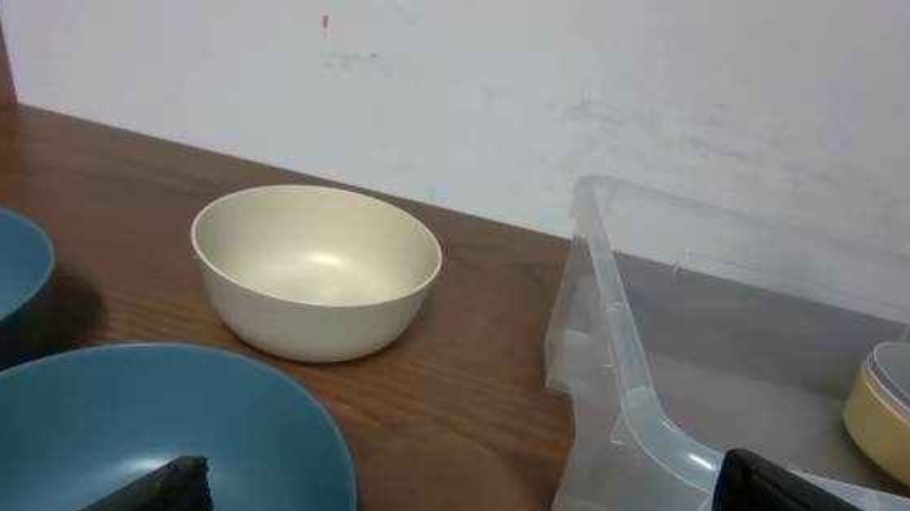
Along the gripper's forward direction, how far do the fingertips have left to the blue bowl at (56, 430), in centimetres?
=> 11.7 centimetres
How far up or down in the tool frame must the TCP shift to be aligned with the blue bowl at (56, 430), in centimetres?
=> 9.0 centimetres down
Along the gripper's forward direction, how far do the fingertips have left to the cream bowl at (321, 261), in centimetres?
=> 33.4 centimetres
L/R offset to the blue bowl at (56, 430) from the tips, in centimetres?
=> 18.2 centimetres to the left
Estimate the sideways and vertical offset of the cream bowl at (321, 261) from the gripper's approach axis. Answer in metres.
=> 0.109 metres to the left, then 0.096 metres down
